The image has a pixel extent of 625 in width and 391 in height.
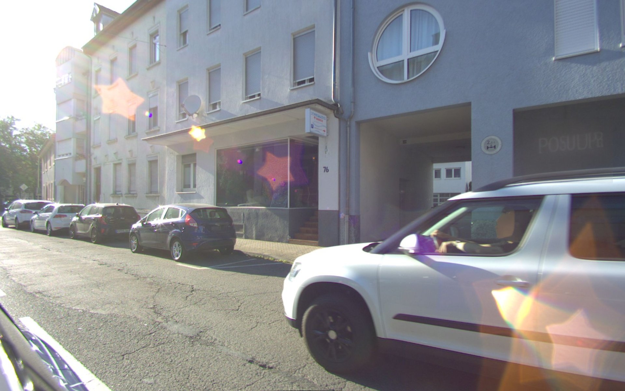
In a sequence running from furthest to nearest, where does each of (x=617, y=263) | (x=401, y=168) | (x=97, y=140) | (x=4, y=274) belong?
(x=97, y=140) → (x=401, y=168) → (x=4, y=274) → (x=617, y=263)

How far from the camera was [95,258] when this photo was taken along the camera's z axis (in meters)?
9.94

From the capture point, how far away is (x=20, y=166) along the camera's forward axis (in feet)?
204

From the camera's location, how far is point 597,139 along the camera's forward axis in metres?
7.33

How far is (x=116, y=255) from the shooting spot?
10485mm

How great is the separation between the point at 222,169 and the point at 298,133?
165 inches

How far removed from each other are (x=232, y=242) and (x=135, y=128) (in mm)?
13552

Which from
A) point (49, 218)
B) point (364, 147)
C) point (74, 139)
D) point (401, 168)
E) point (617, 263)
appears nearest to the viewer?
point (617, 263)

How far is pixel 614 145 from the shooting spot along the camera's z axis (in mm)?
7214

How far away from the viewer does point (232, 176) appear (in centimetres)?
1309

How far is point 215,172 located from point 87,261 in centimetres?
546

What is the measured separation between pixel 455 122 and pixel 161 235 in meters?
9.24

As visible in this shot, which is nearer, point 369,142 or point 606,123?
point 606,123

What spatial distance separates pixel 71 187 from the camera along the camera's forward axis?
23.0 meters

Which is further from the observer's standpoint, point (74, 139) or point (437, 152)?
point (74, 139)

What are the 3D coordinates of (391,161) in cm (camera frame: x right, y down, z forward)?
(332, -127, 1284)

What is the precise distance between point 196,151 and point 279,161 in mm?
3579

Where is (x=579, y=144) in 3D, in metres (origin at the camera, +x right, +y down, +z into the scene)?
(6.26, -1.12, 7.47)

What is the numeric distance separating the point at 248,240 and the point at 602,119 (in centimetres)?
1039

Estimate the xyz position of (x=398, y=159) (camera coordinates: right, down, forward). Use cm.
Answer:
(379, -143, 1359)

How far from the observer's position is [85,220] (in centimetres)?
1302

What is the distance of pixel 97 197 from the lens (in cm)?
2140

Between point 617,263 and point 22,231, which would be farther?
point 22,231
